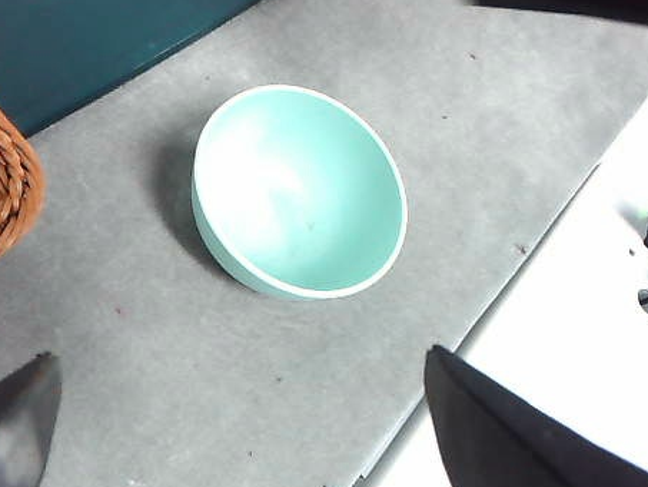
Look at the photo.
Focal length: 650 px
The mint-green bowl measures 12.2 centimetres across.
